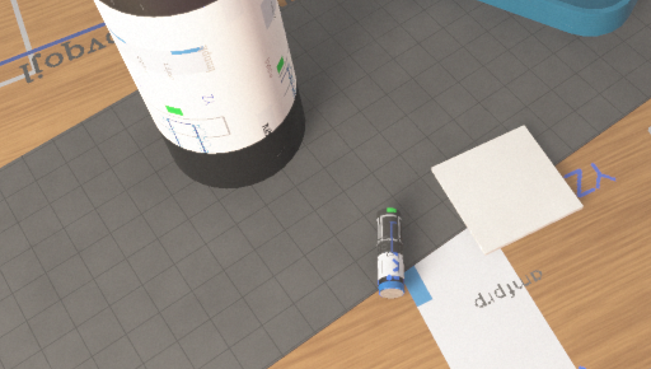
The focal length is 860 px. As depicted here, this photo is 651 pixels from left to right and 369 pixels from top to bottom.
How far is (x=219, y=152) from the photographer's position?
493 mm

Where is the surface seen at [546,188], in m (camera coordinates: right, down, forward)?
(0.130, 0.003, 0.498)

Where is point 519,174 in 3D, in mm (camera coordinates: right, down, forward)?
(115, -6, 505)

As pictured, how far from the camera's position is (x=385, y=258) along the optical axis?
18.71 inches

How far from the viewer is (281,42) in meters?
0.466

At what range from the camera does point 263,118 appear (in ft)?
1.584

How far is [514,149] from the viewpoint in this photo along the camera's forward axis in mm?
514

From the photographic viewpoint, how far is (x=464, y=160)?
0.514 meters

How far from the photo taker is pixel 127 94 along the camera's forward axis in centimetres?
57.8

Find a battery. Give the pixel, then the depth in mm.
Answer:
(389, 253), 476 mm

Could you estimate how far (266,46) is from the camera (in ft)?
1.466

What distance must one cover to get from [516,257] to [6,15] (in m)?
0.403

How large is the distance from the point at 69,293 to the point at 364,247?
0.562 ft

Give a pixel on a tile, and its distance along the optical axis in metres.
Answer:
(506, 190), 0.500 metres
